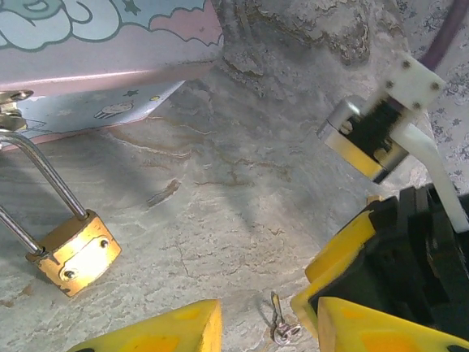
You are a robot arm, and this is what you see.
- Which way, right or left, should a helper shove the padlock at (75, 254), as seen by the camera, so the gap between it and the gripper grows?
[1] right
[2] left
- [2] left
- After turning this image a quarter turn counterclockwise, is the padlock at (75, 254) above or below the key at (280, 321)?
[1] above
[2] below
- [2] below
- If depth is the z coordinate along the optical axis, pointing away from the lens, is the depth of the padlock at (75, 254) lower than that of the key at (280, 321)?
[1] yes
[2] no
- [1] yes
